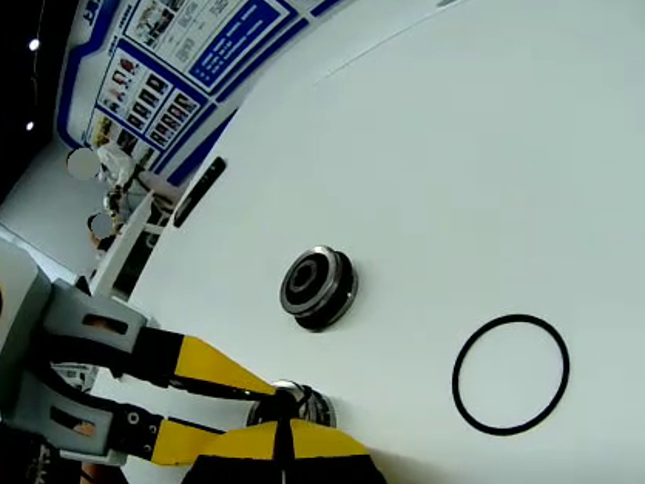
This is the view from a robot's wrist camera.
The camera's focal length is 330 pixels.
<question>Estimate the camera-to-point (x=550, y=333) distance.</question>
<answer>0.3 ft.</answer>
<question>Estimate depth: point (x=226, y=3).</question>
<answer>Close to 5.8 ft.</answer>
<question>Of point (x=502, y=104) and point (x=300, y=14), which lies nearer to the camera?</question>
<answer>That would be point (x=502, y=104).</answer>
